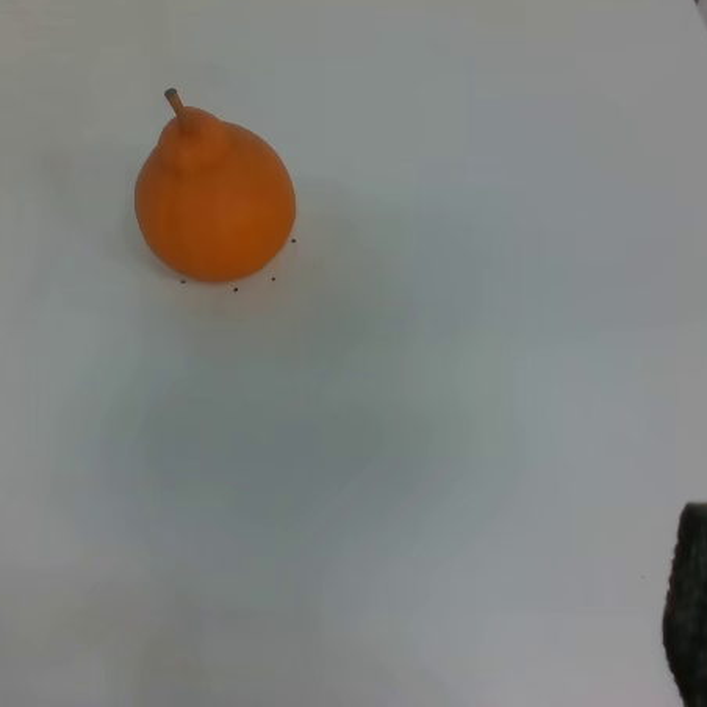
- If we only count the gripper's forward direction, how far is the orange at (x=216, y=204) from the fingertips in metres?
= 0.343
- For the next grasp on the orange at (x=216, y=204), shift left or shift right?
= left
